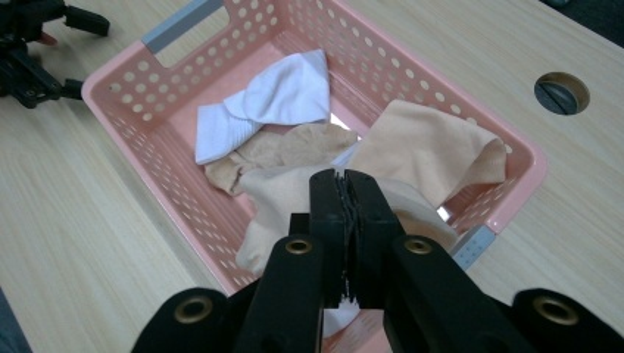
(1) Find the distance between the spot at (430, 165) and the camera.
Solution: 0.248 m
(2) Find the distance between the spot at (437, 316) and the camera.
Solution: 0.051 m
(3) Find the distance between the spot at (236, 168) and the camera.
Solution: 0.290 m
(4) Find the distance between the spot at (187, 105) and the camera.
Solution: 0.337 m
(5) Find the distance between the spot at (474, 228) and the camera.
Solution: 0.201 m
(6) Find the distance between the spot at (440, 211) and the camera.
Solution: 0.281 m
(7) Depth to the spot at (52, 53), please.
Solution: 0.383 m
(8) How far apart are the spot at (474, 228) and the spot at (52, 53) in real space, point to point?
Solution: 0.488 m
